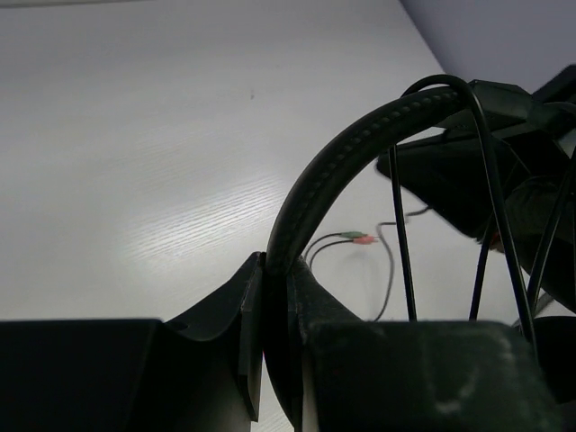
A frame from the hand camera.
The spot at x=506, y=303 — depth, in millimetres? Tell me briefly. 588 mm or so.
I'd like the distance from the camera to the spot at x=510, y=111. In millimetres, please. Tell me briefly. The camera is 124 mm from the spot at x=510, y=111.
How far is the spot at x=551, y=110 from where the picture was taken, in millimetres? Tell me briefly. It's roughly 126 mm from the lens.
